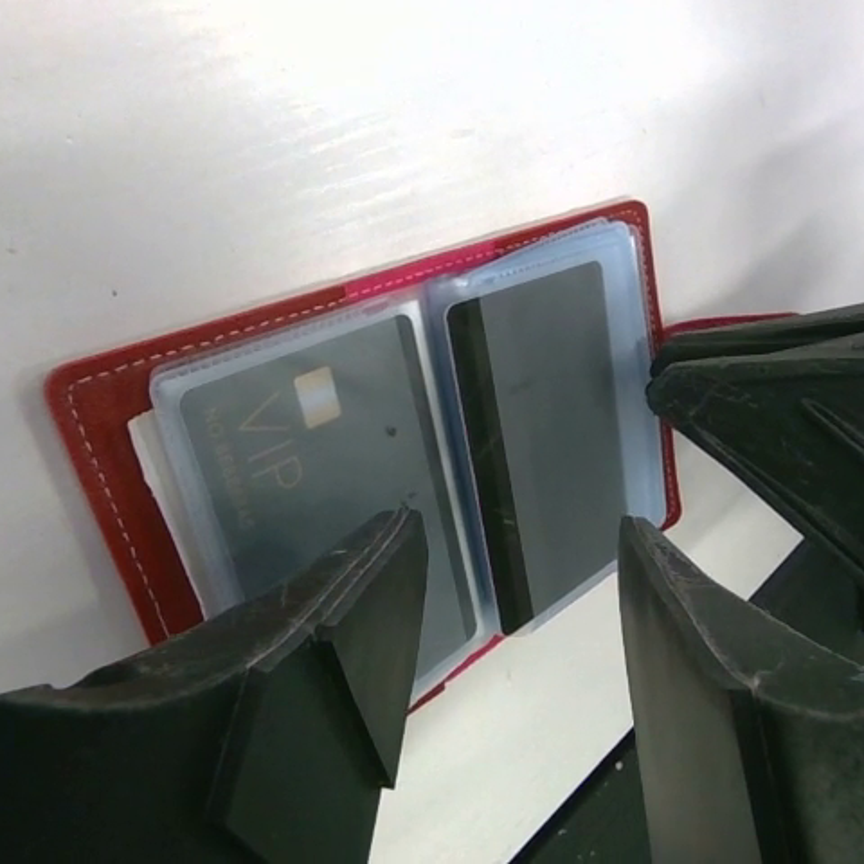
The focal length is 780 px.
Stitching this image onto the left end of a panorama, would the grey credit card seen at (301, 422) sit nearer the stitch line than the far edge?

No.

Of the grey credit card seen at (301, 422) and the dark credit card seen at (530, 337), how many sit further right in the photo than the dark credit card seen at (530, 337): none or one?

None.

